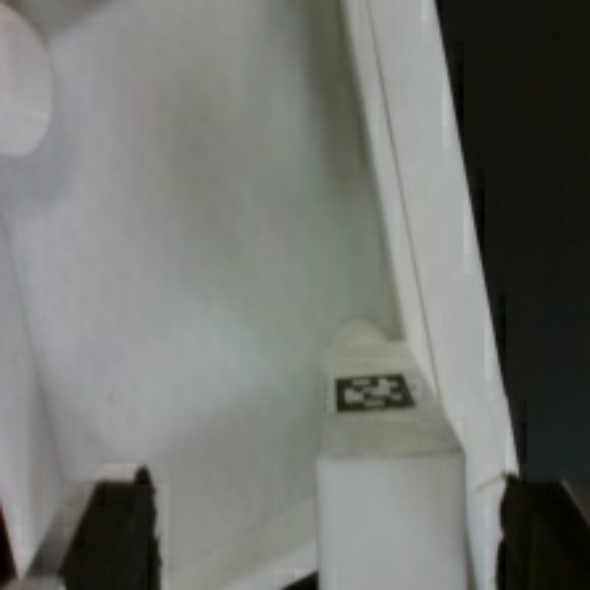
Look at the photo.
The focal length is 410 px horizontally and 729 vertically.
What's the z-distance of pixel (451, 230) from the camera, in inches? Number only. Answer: 5.6
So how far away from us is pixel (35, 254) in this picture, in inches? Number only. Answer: 7.1
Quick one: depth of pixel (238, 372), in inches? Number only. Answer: 7.0
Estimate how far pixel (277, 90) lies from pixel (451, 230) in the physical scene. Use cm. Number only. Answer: 7.4
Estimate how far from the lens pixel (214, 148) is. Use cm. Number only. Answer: 17.1
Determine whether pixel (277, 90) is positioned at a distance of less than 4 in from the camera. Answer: No
